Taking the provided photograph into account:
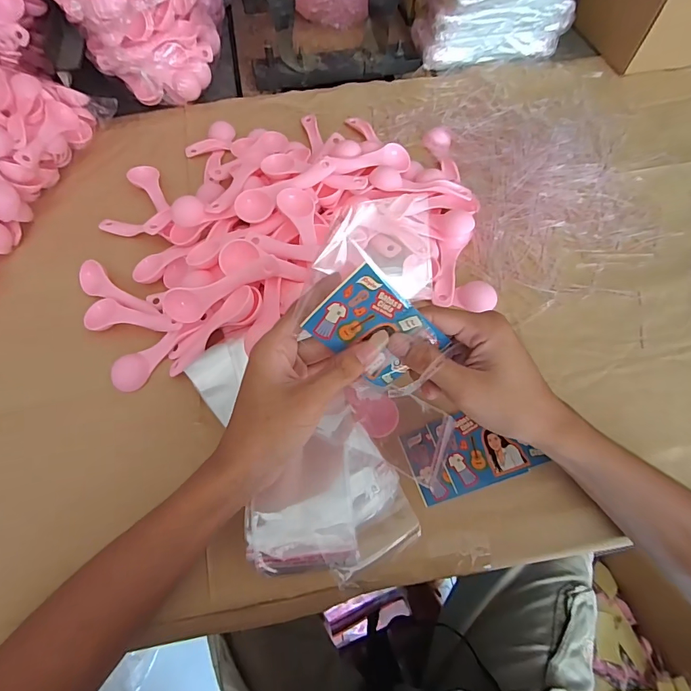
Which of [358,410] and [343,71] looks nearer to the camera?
[358,410]

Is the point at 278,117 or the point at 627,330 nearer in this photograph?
the point at 627,330

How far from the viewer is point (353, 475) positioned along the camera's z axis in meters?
0.299

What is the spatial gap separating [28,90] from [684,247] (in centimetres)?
75.2

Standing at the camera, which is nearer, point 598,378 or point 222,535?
point 222,535

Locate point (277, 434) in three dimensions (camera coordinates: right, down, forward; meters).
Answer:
(-0.043, 0.054, 0.250)

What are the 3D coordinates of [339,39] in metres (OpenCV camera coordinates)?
(-0.013, -0.488, 0.649)

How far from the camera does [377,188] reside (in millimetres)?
450

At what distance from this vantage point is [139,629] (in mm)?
281

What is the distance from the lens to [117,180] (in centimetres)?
49.0

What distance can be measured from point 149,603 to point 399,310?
0.262 m

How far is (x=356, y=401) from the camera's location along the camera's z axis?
0.345m

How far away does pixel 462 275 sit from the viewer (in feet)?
1.419

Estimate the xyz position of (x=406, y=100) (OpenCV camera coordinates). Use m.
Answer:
(0.082, -0.339, 0.569)

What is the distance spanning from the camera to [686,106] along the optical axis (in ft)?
1.888

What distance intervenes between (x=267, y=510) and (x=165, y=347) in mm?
184

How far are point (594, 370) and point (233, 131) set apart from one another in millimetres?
504

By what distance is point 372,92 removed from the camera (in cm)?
57.6

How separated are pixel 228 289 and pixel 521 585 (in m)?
0.560

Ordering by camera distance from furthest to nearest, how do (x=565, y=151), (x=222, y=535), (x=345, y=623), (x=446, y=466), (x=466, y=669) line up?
(x=345, y=623) → (x=466, y=669) → (x=565, y=151) → (x=446, y=466) → (x=222, y=535)

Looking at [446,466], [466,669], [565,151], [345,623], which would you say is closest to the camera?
[446,466]

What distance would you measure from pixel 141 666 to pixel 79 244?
1.040 metres

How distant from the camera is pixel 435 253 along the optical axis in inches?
17.44
